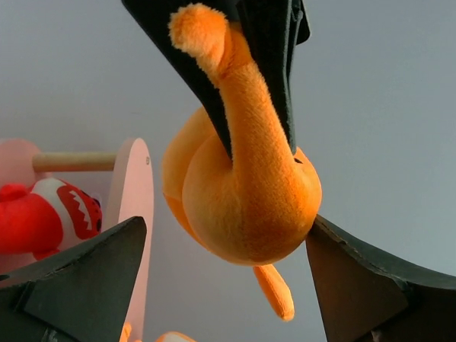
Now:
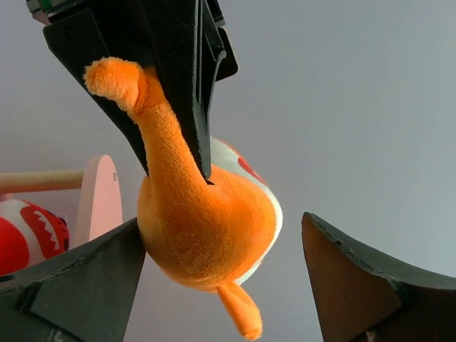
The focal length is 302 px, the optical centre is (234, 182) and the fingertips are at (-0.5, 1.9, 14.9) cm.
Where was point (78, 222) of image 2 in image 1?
[108, 204]
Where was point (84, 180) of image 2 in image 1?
[117, 163]
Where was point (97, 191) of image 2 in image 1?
[129, 175]
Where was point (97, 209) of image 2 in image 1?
[127, 193]
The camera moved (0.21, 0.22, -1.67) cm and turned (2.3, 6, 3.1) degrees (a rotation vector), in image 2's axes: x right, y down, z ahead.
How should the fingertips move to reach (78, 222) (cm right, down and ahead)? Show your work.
In image 1: (108, 204)
Lens distortion: small
Without the rotation = (108, 204) rotated by (-2.3, -6, -3.1) degrees = (70, 226)
Parallax in x = 70 − 78 = -8 px, too small to triangulate
Depth ≈ 32.4 cm
Right of the camera ≈ -17.0 cm
Down from the camera ≈ 4.3 cm
Offset = (right, down, depth) − fingertips = (-17.0, 4.3, 32.4) − (-0.5, 1.9, 14.9) = (-16.5, 2.4, 17.5) cm
If I closed now, would that point be between the fingertips? no
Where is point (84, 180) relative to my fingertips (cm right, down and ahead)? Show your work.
In image 1: (117, 163)
Lens distortion: small
Without the rotation = (117, 163) rotated by (-2.3, -6, -3.1) degrees = (79, 182)
Parallax in x = 79 − 84 = -5 px, too small to triangulate
Depth ≈ 35.5 cm
Right of the camera = (x − centre x) × depth / focal length = (84 − 234) × 35.5 / 302 = -17.6 cm
Down from the camera = (y − centre y) × depth / focal length = (180 − 182) × 35.5 / 302 = -0.2 cm
Offset = (right, down, depth) − fingertips = (-17.6, -0.2, 35.5) − (-0.5, 1.9, 14.9) = (-17.1, -2.1, 20.6) cm
If I closed now, would that point be between the fingertips? no
